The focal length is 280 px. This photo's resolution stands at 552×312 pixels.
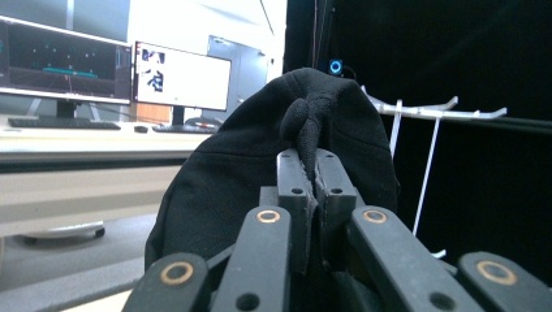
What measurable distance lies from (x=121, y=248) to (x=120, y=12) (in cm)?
155.9

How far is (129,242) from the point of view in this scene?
1.67m

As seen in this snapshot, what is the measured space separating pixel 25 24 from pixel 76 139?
0.64 m

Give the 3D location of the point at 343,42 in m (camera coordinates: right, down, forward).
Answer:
(0.363, -0.621, 1.532)

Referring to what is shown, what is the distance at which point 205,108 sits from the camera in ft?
6.34

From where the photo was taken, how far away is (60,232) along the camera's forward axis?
1568 millimetres

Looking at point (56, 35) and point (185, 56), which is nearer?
point (56, 35)

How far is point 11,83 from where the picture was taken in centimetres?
133.5

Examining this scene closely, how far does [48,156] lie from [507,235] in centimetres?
175.5

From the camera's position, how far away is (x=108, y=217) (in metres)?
1.36

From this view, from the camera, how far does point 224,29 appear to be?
432.9 cm

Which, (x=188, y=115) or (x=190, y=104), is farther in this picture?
(x=188, y=115)

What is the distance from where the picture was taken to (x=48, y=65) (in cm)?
139.7

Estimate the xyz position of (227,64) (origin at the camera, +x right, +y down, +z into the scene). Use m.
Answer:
(-0.340, -0.638, 1.957)

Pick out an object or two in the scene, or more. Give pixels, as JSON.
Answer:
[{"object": "cap", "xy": [249, 189]}]

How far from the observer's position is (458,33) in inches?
44.31

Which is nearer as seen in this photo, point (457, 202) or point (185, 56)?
point (457, 202)

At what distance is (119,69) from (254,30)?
3534 millimetres
